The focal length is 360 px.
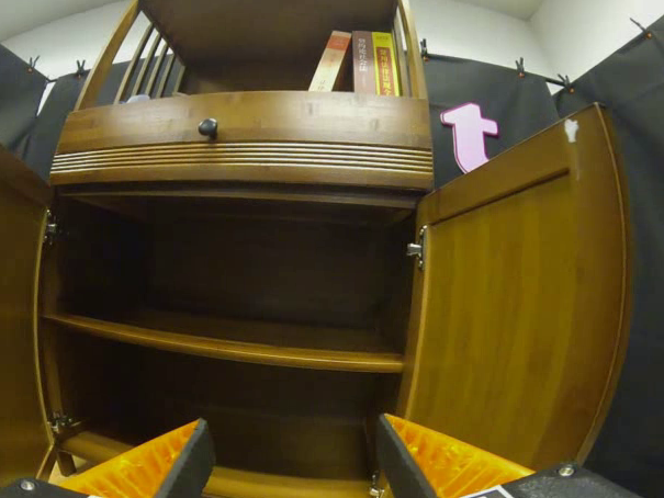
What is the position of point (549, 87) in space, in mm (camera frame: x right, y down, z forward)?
(877, -707, 1040)

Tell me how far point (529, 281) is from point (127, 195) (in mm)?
496

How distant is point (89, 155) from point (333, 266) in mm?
560

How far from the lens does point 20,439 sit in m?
0.281

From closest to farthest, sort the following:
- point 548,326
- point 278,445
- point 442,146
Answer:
point 548,326 → point 278,445 → point 442,146

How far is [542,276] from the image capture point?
18.8 centimetres

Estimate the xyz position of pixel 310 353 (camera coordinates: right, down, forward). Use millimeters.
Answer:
(-27, 160, 453)

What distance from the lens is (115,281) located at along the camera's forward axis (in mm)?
625

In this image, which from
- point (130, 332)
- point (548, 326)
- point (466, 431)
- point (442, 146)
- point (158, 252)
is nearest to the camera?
point (548, 326)

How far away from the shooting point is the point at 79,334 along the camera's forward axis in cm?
49.2

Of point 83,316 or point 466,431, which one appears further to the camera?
point 83,316

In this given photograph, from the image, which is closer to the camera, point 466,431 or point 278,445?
point 466,431

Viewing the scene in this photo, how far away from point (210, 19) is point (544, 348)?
0.939 meters

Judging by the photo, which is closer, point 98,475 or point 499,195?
point 98,475

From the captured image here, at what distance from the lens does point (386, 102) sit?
1.437 feet

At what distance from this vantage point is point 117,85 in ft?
3.050

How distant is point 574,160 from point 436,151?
0.858 meters

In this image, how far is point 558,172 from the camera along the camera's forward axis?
0.173 m

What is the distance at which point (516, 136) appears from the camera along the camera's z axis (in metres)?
0.979

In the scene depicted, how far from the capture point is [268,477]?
46.6 cm

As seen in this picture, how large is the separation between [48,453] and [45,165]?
3.614ft

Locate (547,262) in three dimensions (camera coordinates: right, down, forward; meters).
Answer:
(0.132, 0.008, 0.185)

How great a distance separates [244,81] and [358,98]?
0.581 metres
